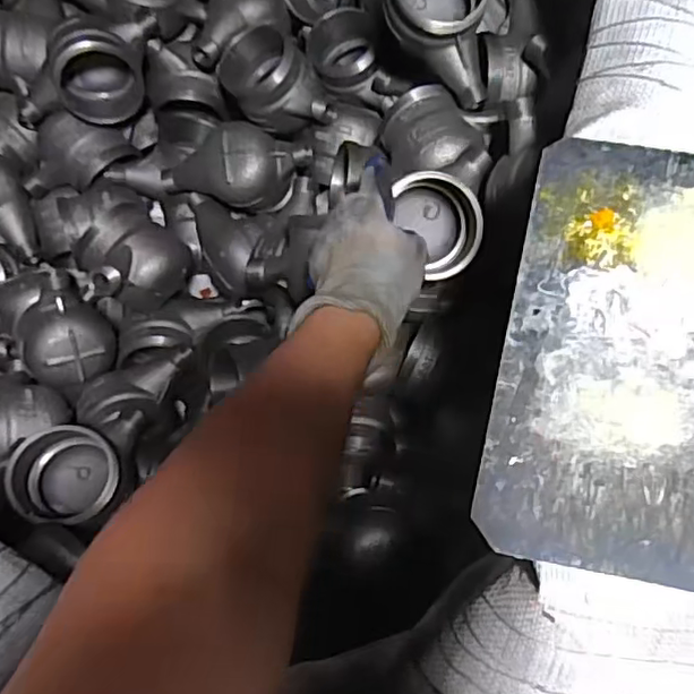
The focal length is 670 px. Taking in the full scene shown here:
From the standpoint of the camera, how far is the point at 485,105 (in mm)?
571

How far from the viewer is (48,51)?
0.711 meters

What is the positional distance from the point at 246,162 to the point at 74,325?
226mm

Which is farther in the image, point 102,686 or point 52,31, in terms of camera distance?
point 52,31

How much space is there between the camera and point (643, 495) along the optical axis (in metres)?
0.270

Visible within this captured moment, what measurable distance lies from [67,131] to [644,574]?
0.711m

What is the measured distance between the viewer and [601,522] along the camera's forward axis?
26.9 cm

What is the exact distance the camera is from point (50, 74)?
2.334ft

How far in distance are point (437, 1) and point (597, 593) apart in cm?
51.7

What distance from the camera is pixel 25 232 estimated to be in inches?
30.82

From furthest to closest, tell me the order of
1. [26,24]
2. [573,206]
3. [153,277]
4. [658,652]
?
[26,24]
[153,277]
[573,206]
[658,652]

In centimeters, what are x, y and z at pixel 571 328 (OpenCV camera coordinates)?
(11.0, -0.9, 31.4)

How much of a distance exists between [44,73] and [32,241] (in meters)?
0.180

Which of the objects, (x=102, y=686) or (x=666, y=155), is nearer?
(x=102, y=686)

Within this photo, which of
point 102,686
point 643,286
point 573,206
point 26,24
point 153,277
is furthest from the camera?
point 26,24

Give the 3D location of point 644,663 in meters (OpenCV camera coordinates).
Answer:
(0.129, 0.138, 0.269)

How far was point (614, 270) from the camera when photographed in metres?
0.325

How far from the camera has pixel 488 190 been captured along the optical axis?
1.707ft

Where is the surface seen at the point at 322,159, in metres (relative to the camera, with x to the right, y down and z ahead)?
(-0.022, -0.194, 0.707)

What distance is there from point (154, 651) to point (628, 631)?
182mm

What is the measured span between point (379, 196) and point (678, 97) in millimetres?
192

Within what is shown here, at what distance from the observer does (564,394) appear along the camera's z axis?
0.980 ft

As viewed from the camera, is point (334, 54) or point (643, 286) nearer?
point (643, 286)
